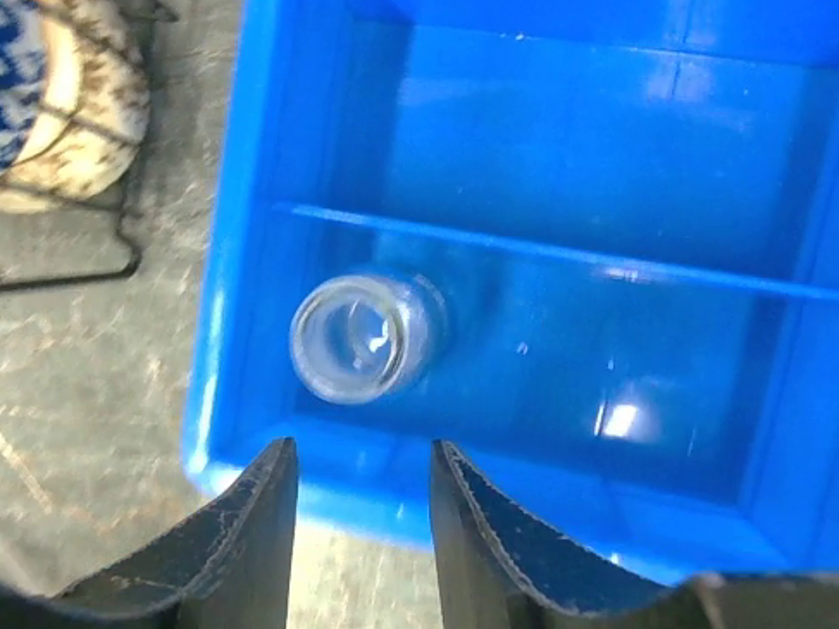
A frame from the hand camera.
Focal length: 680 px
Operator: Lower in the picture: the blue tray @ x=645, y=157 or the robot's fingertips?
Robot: the robot's fingertips
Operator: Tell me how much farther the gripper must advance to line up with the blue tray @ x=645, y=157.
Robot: 0.138 metres
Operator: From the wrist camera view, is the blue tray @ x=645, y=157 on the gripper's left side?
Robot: no
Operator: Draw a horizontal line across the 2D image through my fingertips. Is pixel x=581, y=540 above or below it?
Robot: below
